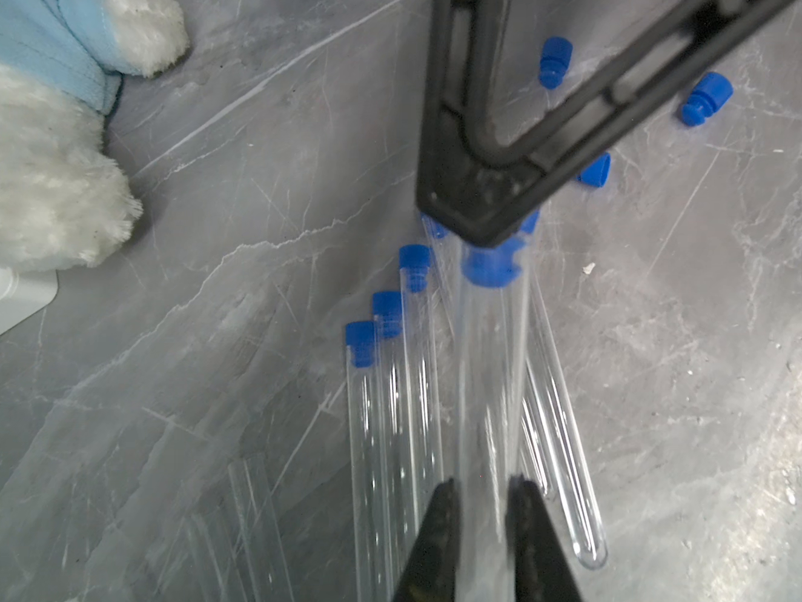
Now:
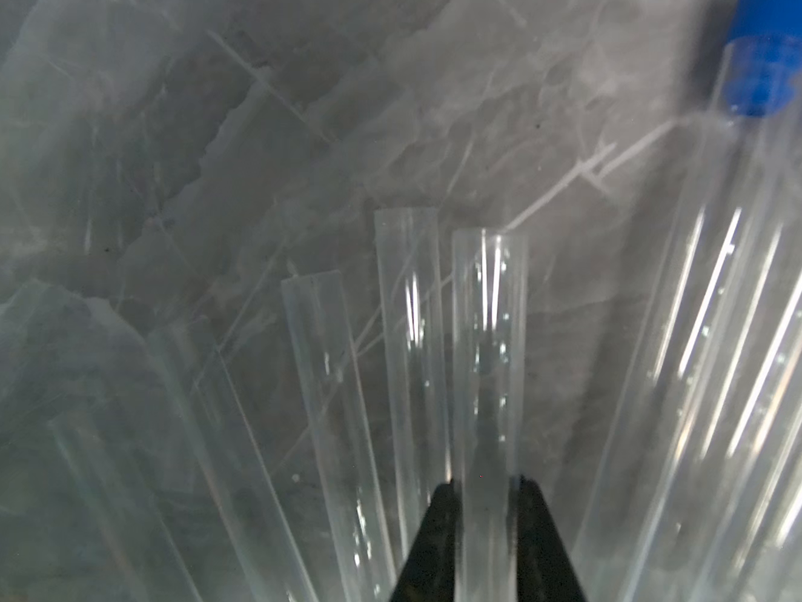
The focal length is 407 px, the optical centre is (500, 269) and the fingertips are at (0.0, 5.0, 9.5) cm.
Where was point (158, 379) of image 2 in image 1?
out of view
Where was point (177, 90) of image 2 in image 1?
[125, 444]
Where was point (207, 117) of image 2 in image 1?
[142, 452]
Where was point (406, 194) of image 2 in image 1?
[248, 450]
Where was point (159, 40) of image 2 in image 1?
[115, 421]
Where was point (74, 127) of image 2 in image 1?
[61, 488]
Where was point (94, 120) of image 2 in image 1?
[74, 479]
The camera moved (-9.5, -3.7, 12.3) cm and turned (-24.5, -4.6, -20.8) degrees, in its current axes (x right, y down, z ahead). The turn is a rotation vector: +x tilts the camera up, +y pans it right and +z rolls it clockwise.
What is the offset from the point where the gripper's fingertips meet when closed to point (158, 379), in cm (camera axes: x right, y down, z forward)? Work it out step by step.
Match in image 1: out of view, so can't triangulate
Depth ≈ 13.8 cm
Right of the camera ≈ -11.6 cm
Down from the camera ≈ 3.5 cm
Offset = (right, down, depth) − fingertips = (-11.6, 3.5, 13.8) − (0.0, 5.0, 9.5) = (-11.6, -1.5, 4.3) cm
If I closed now, would that point be between the fingertips? no
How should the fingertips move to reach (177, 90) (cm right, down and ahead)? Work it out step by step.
Match in image 1: (125, 444)
Lens distortion: small, but non-square pixels can throw off triangulation
Depth ≈ 12.2 cm
Right of the camera ≈ -9.7 cm
Down from the camera ≈ -5.1 cm
Offset = (right, down, depth) − fingertips = (-9.7, -5.1, 12.2) − (0.0, 5.0, 9.5) = (-9.7, -10.1, 2.7) cm
If I closed now, would that point be between the fingertips? no
